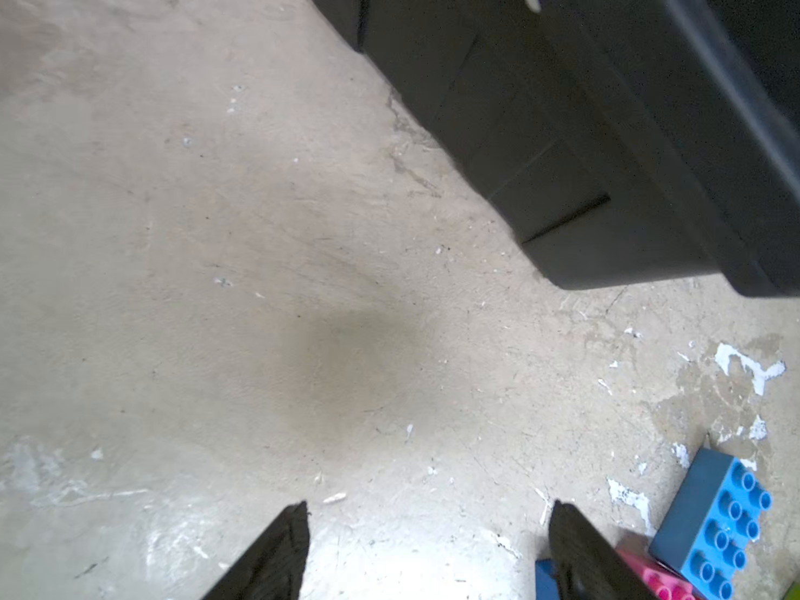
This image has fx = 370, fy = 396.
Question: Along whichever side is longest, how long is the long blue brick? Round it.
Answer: 6 centimeters

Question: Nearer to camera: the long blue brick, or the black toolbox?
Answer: The black toolbox

